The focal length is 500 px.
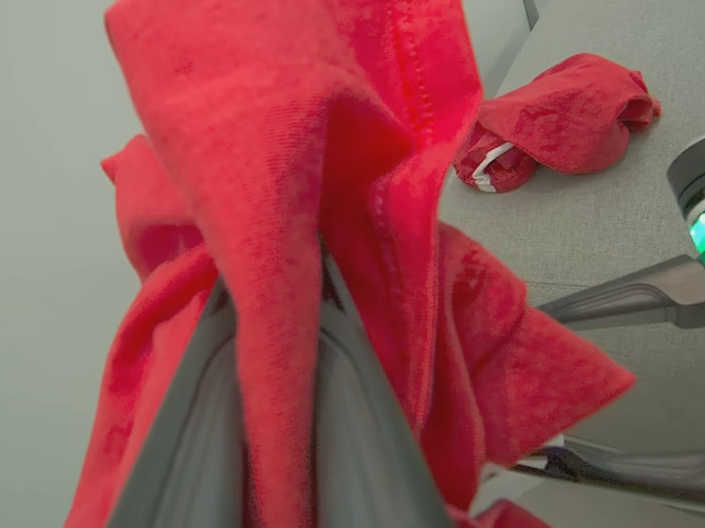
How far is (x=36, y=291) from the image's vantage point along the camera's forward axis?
1.527 feet

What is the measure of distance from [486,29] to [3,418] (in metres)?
1.256

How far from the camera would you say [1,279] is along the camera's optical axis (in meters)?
0.435

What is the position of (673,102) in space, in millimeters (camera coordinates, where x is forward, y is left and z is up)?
(550, -335, 172)

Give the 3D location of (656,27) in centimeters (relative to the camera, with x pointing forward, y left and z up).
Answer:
(66.6, -39.4, 30.9)

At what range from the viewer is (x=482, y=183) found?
577mm

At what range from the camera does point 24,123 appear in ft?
1.418

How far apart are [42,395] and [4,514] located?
0.401 ft

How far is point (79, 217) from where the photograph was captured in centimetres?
49.2

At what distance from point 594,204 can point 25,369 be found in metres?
0.592

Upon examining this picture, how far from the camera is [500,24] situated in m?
1.265

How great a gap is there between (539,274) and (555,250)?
27 millimetres

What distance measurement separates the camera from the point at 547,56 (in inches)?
29.74

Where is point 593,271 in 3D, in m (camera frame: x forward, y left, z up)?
(0.478, -0.213, -0.004)

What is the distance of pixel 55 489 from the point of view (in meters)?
0.505

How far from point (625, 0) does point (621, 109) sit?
42.1 cm

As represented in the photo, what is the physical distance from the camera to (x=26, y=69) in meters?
0.426
